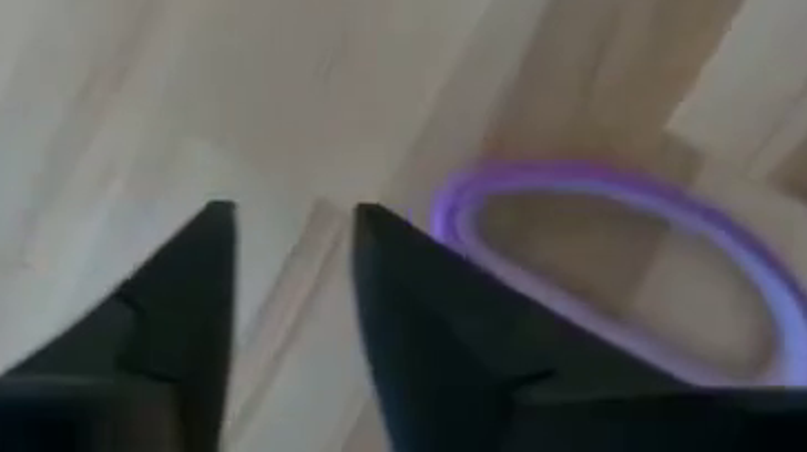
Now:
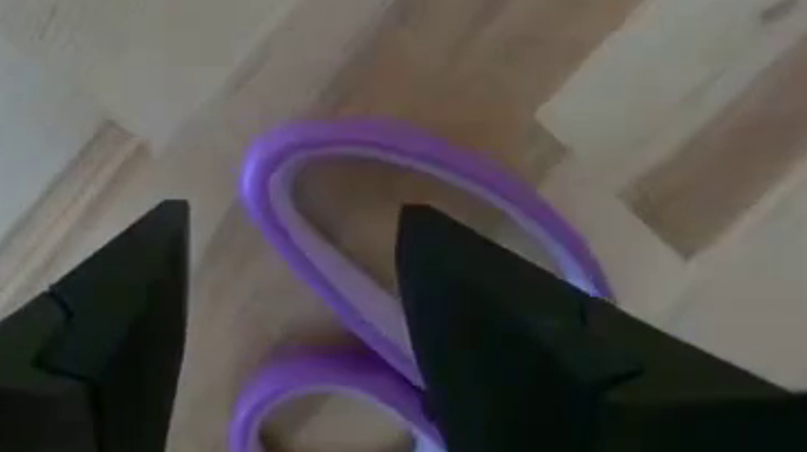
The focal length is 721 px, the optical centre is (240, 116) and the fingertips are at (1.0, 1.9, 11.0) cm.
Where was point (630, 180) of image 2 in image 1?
[774, 168]
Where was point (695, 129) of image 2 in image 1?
out of view
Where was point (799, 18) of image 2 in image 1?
out of view
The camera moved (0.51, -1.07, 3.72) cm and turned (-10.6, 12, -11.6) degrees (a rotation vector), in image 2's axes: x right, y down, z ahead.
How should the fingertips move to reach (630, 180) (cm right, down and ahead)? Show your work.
In image 1: (774, 168)
Lens distortion: small
Corrected for the turn = (774, 168) rotated by (10.6, -12, 11.6) degrees = (561, 116)
Parallax in x = 561 − 630 = -69 px
Pixels from centre = 561 − 240 = 321 px
Depth = (focal length × move right − pixels from centre × move ahead) ÷ parallax = (721 × 0.51 − 321 × 3.72) ÷ (-69) = (367.71 − 1194.12) ÷ (-69) = -826.41 ÷ (-69) = 12.0 cm
Right of the camera = (x − centre x) × depth ÷ focal length = (630 − 240) × 12.0 ÷ 721 = 6.5 cm
Down from the camera = (y − centre y) × depth ÷ focal length = (180 − 116) × 12.0 ÷ 721 = 1.1 cm
Offset = (right, down, depth) − fingertips = (6.5, 1.1, 12.0) − (1.0, 1.9, 11.0) = (5.5, -0.8, 1.0) cm
Is that point where the fingertips would close? no
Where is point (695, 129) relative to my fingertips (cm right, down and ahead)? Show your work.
In image 1: out of view, so can't triangulate
Depth ≈ 12.1 cm
Right of the camera = (x − centre x) × depth ÷ focal length = (695 − 240) × 12.1 ÷ 721 = 7.6 cm
Down from the camera = (y − centre y) × depth ÷ focal length = (129 − 116) × 12.1 ÷ 721 = 0.2 cm
Offset = (right, down, depth) − fingertips = (7.6, 0.2, 12.1) − (1.0, 1.9, 11.0) = (6.6, -1.7, 1.1) cm
Is that point where the fingertips would close? no
